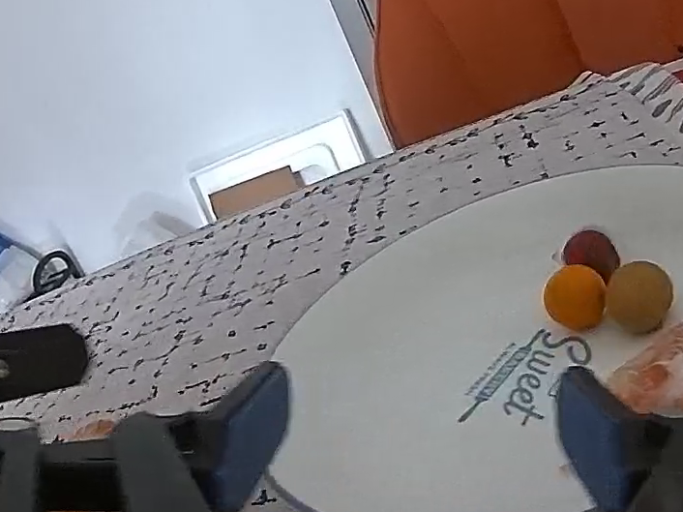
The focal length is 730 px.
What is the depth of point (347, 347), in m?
0.298
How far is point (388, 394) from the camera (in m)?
0.282
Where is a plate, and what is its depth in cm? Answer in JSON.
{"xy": [428, 363], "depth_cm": 29.4}
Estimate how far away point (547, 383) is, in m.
0.259
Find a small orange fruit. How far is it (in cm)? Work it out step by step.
Position in the image: (573, 298)
Edge pixels: (574, 265), (574, 330)
Apparent span = 330 - 265 = 65 px
Physical span ≈ 2.5 cm
Depth = focal length × physical span / apparent span = 730 × 2.5 / 65 = 28.1 cm
